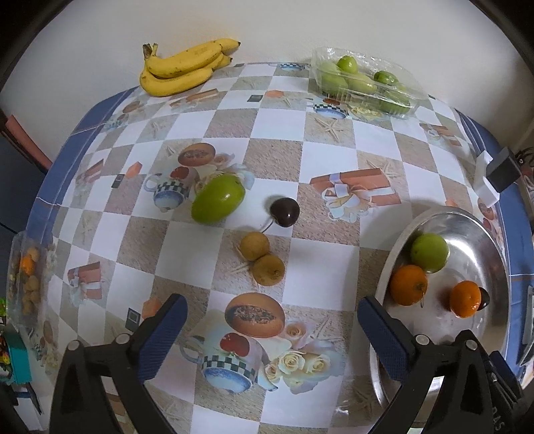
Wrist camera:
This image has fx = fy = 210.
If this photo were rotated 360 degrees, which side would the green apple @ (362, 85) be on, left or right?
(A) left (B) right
B
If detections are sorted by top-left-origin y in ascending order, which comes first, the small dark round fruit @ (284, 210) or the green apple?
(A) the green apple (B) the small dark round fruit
A
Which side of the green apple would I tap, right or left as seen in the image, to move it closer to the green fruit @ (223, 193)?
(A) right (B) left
A
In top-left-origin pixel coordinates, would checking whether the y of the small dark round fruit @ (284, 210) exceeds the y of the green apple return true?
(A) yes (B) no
A
